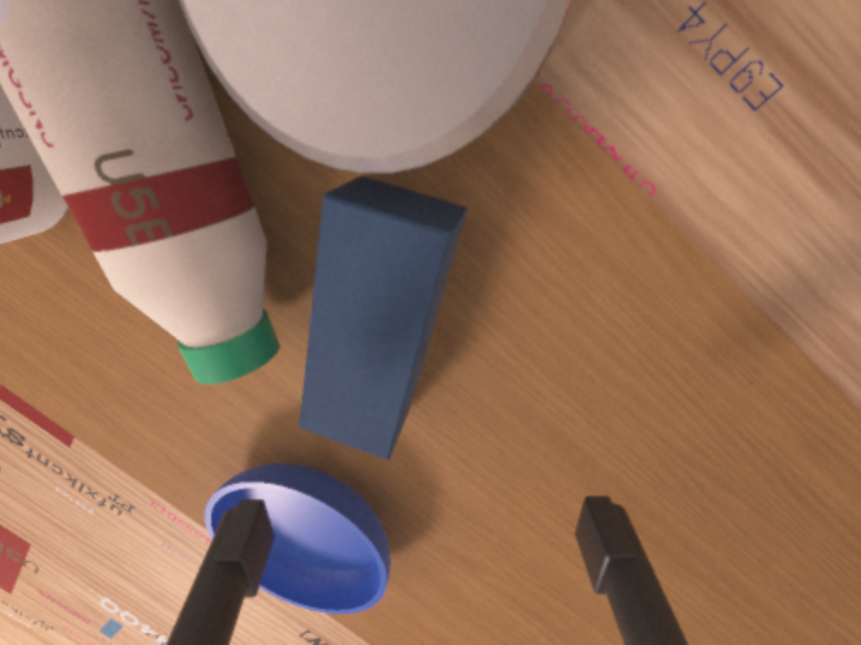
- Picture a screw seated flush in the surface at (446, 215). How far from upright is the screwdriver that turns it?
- 90 degrees
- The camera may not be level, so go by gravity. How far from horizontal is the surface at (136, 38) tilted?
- 66 degrees
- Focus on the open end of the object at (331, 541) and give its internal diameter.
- 8.8 centimetres
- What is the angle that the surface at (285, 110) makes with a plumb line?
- 90 degrees
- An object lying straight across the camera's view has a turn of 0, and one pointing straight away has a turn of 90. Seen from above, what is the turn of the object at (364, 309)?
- 76 degrees
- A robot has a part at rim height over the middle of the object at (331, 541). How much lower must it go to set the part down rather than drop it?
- 1.7 centimetres
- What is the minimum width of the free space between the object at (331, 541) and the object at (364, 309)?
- 4.3 centimetres
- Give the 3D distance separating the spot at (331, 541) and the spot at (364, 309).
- 15.7 centimetres
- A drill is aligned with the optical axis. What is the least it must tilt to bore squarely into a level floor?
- 32 degrees
